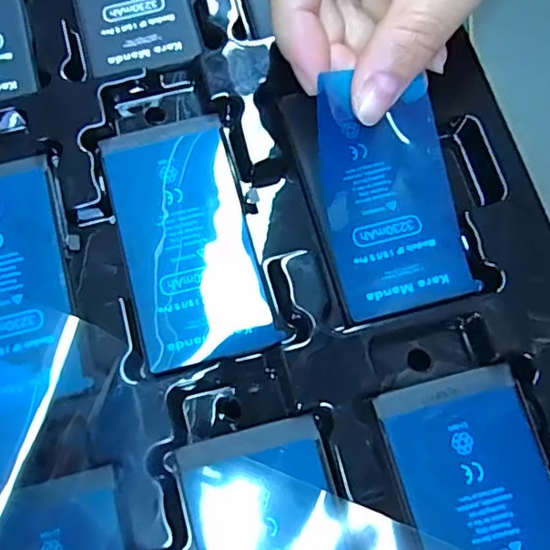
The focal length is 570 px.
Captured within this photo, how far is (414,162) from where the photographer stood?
0.646 feet

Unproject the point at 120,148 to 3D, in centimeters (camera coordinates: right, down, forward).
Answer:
(-5.5, -4.5, 19.6)

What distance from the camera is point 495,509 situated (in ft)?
0.56

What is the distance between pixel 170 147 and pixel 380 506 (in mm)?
134

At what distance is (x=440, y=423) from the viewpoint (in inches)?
6.98

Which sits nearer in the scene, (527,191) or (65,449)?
(65,449)

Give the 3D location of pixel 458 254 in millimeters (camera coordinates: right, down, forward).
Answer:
(60, -7, 193)

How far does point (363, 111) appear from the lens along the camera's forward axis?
0.593 feet

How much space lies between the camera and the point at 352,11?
0.19 metres

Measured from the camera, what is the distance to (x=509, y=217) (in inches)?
7.52

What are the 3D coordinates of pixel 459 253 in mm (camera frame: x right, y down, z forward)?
(60, -7, 193)

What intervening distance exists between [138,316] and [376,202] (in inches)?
3.49

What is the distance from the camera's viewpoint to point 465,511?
0.559 feet

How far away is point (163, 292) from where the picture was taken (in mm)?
183

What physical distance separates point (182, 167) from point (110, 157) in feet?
0.09

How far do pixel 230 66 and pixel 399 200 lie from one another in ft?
0.25

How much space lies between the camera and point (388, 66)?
0.570 feet

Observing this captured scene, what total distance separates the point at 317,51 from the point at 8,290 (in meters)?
0.12

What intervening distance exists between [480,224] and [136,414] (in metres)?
0.13

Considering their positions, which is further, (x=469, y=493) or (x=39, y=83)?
(x=39, y=83)

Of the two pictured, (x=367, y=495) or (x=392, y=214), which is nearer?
(x=367, y=495)
